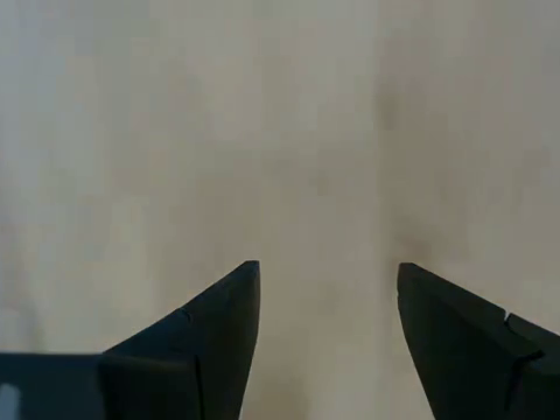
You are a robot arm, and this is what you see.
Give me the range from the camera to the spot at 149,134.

About 22.1 cm from the camera.

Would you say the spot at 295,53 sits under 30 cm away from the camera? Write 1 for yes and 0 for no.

1

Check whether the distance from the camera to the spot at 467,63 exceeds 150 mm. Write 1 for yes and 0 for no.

1

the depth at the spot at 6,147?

It's 24.2 cm away.

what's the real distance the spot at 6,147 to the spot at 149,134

About 10.2 cm.

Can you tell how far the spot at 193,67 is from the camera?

Looks like 20.9 cm.

